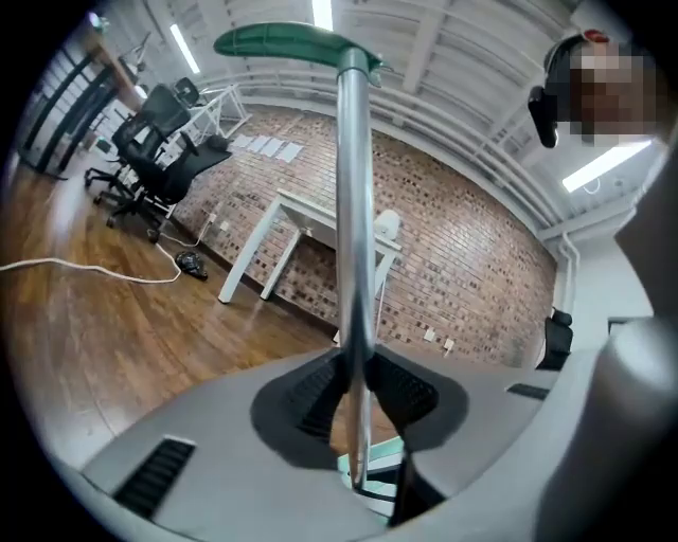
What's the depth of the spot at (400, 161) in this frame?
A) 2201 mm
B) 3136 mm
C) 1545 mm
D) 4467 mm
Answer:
C
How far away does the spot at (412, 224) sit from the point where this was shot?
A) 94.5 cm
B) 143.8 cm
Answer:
B
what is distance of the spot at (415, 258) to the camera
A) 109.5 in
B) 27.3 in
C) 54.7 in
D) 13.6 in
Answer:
C
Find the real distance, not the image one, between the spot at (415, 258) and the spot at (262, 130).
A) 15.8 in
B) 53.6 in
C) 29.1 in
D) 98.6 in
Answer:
D
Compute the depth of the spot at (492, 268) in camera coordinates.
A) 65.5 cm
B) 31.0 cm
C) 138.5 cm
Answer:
C
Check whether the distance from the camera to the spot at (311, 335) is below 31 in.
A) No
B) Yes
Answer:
A
